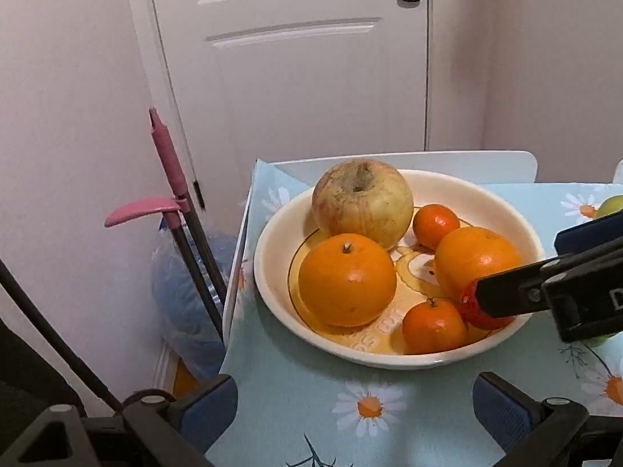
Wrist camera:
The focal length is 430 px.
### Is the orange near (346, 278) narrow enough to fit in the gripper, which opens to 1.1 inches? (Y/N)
N.

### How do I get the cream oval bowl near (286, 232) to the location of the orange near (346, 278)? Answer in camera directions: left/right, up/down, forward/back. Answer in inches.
1.9 inches to the right / 1.4 inches down / 2.9 inches back.

